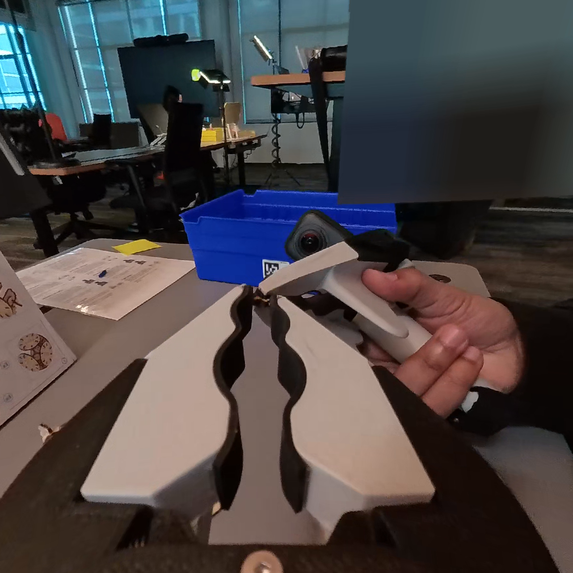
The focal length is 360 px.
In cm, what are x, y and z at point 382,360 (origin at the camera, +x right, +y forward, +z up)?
(6.0, 22.9, -4.9)

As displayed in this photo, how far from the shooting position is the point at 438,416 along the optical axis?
79 mm

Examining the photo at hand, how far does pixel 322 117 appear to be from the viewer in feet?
5.09

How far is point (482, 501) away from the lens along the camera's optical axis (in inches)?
2.41

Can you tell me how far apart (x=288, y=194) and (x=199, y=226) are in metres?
0.22

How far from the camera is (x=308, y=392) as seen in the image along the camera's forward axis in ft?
0.28

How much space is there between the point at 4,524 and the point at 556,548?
278 millimetres

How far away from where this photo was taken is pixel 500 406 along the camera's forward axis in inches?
9.50

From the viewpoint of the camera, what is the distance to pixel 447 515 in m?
0.06

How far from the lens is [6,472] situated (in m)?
0.24

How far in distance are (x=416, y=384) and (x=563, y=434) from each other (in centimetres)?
17.9

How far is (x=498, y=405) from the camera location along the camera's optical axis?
0.24m

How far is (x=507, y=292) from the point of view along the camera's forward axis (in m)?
2.23

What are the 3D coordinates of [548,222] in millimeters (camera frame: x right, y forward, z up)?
(2426, 3586, 562)

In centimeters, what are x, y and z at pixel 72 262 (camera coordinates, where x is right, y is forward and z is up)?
(-38.9, 64.2, 4.1)
